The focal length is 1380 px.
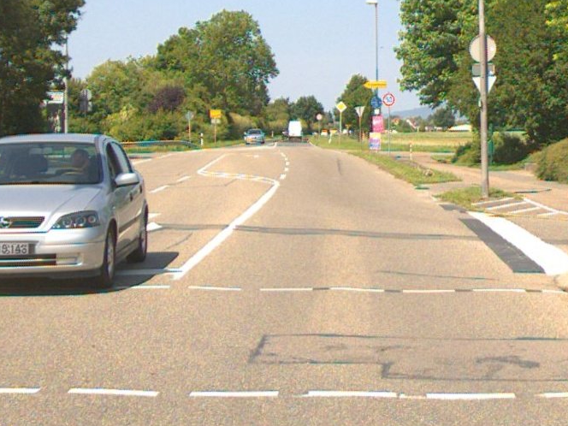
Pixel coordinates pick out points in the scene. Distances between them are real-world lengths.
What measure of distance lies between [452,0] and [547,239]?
1932 inches

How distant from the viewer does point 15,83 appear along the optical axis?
61.2 meters

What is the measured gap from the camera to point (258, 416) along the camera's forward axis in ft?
24.5

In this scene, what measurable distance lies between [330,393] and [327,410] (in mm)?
451

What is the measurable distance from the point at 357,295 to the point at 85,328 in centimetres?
305

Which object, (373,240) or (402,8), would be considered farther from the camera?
(402,8)

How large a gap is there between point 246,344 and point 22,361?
157 cm

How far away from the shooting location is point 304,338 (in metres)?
10.1

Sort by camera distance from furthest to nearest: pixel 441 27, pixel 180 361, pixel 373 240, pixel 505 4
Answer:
pixel 441 27 → pixel 505 4 → pixel 373 240 → pixel 180 361

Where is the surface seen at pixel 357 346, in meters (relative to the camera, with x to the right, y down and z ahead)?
(0.51, 0.88, 9.56)

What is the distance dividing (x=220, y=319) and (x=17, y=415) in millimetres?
3730

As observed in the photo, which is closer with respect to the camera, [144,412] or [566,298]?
[144,412]

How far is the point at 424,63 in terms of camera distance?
223 feet

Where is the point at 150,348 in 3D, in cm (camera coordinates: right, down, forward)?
(-90, 88, 964)

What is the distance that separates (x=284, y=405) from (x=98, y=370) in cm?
160

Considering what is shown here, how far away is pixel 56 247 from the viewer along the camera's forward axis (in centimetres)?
1271

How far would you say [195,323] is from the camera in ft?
35.5

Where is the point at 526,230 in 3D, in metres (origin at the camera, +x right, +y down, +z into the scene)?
(3.68, 0.27, 20.77)

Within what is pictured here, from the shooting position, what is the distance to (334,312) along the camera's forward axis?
37.6 ft

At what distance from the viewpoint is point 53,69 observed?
220 feet

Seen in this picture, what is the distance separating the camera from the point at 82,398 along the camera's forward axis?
7902 mm

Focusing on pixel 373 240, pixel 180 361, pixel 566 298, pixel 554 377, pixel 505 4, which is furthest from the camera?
pixel 505 4

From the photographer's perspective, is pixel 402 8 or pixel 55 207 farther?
pixel 402 8
